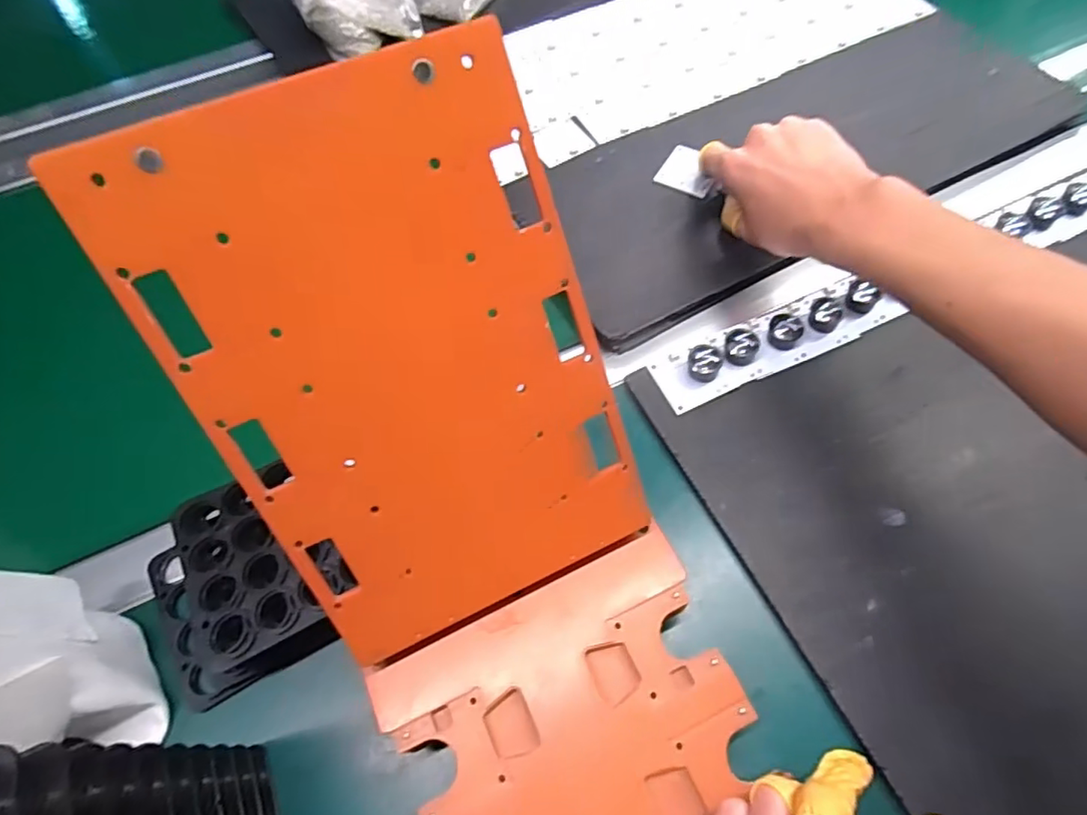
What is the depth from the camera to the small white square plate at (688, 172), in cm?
47.3
